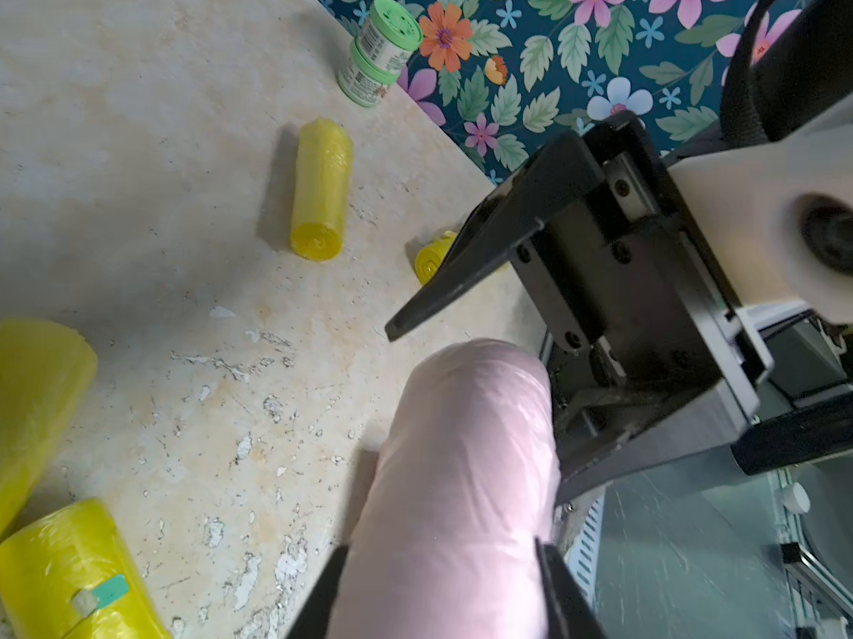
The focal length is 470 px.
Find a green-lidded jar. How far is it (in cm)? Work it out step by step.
Pixel: (391, 33)
Edge pixels: (370, 62), (406, 9)
Size in pixels = sqrt((406 - 370)^2 + (62 - 9)^2) = 64 px
Real size: about 7.8 cm
Distance = focal length * real size / size in pixels = 470 * 7.8 / 64 = 57.3 cm
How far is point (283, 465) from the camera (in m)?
0.345
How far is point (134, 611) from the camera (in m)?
0.226
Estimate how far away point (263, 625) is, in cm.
29.2
